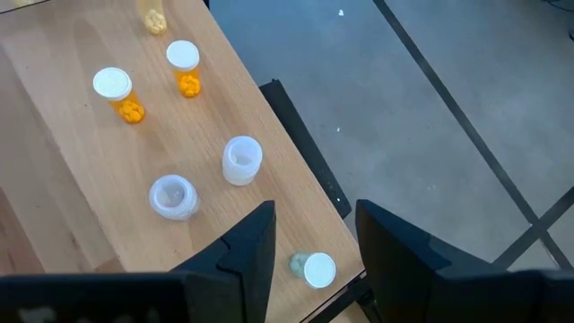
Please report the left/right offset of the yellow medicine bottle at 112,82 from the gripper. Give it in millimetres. Left: 153 millimetres.
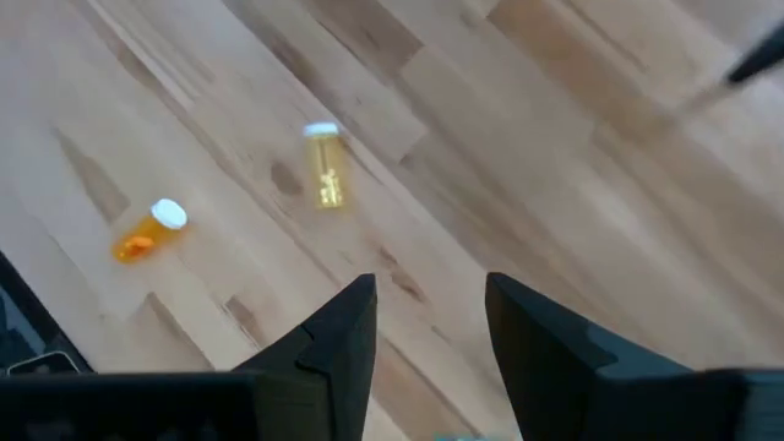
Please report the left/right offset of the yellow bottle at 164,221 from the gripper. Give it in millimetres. Left: 200 millimetres.
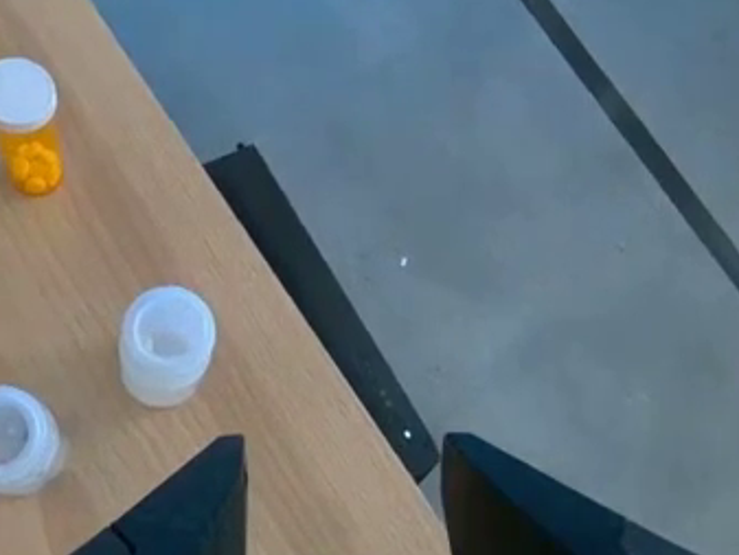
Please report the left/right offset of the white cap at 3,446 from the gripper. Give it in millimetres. Left: 102 millimetres.
